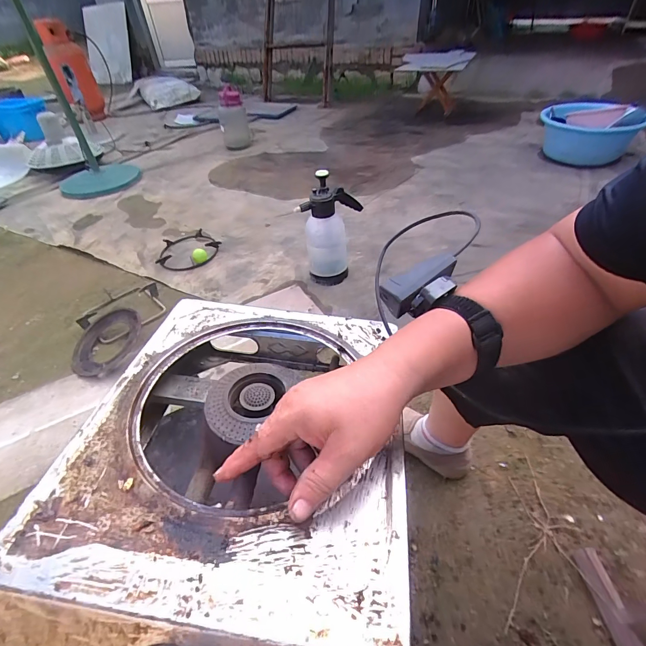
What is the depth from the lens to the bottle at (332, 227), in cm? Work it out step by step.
Opposite edges: (338, 187), (317, 282)
Actual span across the view ≈ 29.9 cm
Apparent span = sqrt((338 - 317)^2 + (282 - 187)^2) = 97 px
Focal length ≈ 360 px
Depth = focal length * actual span / apparent span = 360 * 29.9 / 97 = 111.0 cm
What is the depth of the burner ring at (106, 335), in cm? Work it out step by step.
Opposite edges: (132, 309), (79, 376)
Actual span across the view ≈ 24.5 cm
Apparent span = sqrt((132 - 79)^2 + (376 - 309)^2) = 85 px
Depth = focal length * actual span / apparent span = 360 * 24.5 / 85 = 103.8 cm
